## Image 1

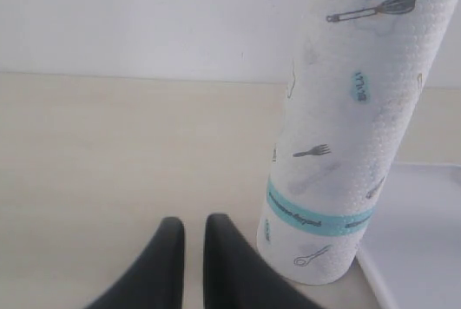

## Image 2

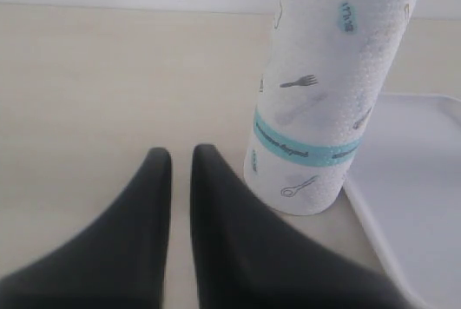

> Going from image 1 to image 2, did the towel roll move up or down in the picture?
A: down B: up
B
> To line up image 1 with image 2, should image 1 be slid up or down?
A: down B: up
B
